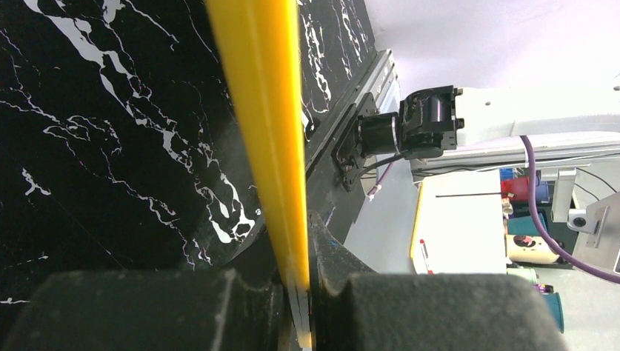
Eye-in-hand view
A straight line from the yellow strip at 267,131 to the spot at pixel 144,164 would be seven inches long.
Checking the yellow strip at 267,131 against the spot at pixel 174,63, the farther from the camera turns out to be the spot at pixel 174,63.
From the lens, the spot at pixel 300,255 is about three inches away.
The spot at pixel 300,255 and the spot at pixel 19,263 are six inches apart.
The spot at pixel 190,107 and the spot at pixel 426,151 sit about twelve inches from each other.
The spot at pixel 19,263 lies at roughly six inches from the camera.
